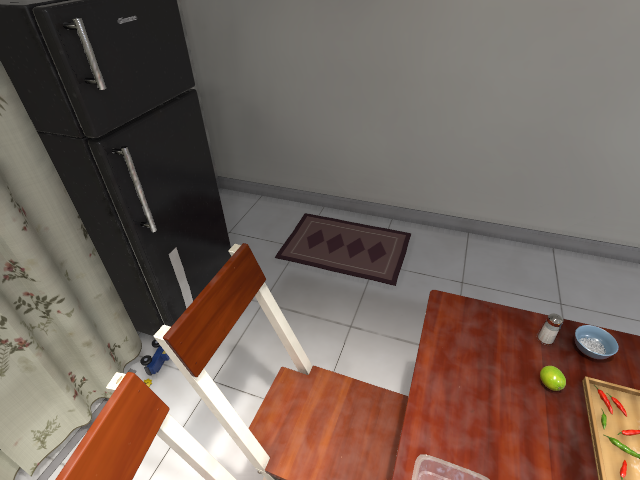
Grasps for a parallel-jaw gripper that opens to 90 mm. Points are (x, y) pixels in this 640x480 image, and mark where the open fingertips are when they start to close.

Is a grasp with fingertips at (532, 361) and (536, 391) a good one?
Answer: No

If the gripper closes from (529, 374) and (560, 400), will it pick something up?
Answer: No

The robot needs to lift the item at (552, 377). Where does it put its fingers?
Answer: [[534, 371], [568, 391]]

